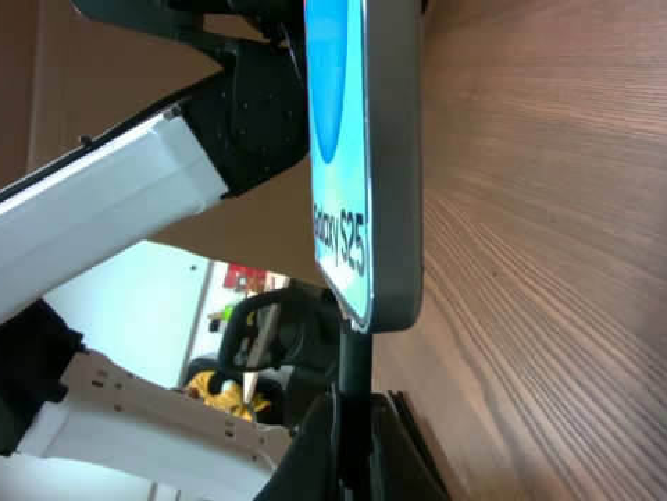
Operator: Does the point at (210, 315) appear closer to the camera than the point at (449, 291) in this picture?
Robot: no
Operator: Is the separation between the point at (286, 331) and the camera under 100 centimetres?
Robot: no
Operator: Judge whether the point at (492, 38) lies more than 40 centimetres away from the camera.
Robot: yes
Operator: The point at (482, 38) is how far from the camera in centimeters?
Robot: 57.2 centimetres
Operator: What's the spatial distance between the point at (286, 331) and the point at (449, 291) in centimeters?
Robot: 161.6 centimetres
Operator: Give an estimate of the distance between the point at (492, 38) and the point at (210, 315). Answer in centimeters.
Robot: 226.3 centimetres
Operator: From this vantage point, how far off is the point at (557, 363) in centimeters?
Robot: 33.7 centimetres
